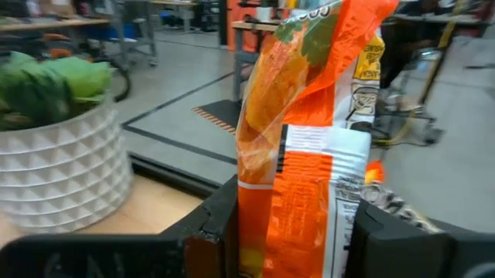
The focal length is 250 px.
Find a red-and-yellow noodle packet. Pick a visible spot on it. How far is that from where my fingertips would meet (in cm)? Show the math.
Where the fingertips would meet: at (273, 183), depth ~ 10.9 cm
Red-and-yellow noodle packet: at (312, 91), depth ~ 7.2 cm
Ahead = object depth - fingertip depth = 7.2 - 10.9 = -3.7 cm
Right of the fingertips ~ 0.8 cm
Down from the fingertips ~ -3.3 cm
Straight-line distance = sqrt(ahead**2 + right**2 + down**2) = sqrt((-3.7)**2 + 0.8**2 + (-3.3)**2) = 5.0 cm
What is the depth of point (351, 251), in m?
0.06
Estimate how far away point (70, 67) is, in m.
0.25
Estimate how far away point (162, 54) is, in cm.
443.8
